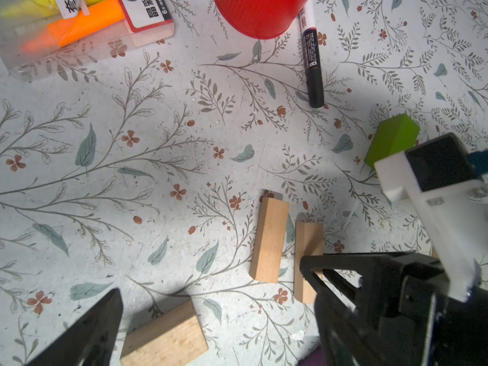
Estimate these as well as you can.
1. If the gripper wants to steer clear of the lime-green block located at [397, 131], which way should it move laterally?
left
2. In this gripper-camera view, which is closer to the fingertips: the black marker located at [306, 16] or the wood block located at [167, 342]?
wood block
3. gripper goes 28 cm forward, fingertips past the lime-green block located at [397, 131]?
Yes.
4. Up or down in the image: which way must the lime-green block located at [397, 131] move to reach the black marker located at [306, 16]?
up
